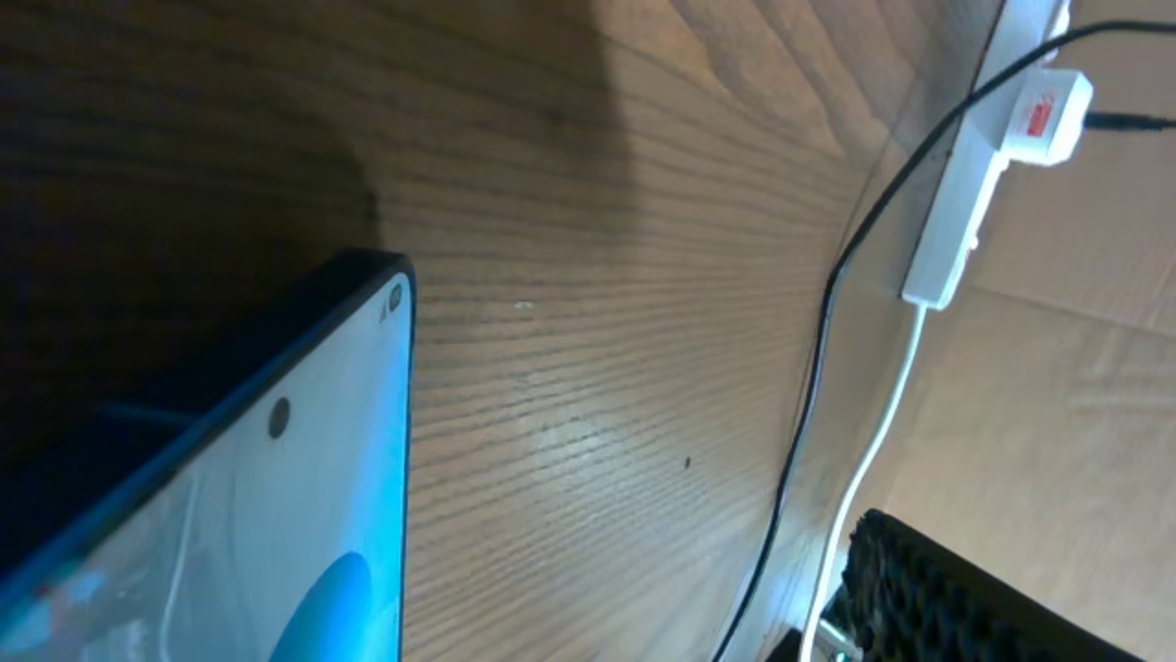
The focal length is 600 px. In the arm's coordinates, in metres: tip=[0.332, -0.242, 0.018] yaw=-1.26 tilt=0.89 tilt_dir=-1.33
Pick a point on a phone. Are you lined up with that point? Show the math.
Phone: at (203, 523)
Going straight down, the gripper lands at: (447, 450)
Offset right in the image ≈ -0.045 m
Offset up in the image ≈ 0.037 m (measured parallel to the ground, though from here the point appears below the landing spot)
Image right, in the arm's axes = (cos(yaw), sin(yaw)) = (cos(-1.26), sin(-1.26)) = (0.306, -0.952)
Image up, in the arm's axes = (-sin(yaw), cos(yaw)) = (0.952, 0.306)
Move = offset right · image right + offset up · image up = -0.045 · (0.306, -0.952) + 0.037 · (0.952, 0.306) = (0.021, 0.054) m
New position = tip + move = (0.332, -0.242) + (0.021, 0.054) = (0.353, -0.188) m
Length of the move = √(0.021² + 0.054²) = 0.058 m
Lined up (within 0.02 m)? 0.058 ≥ 0.02, so no
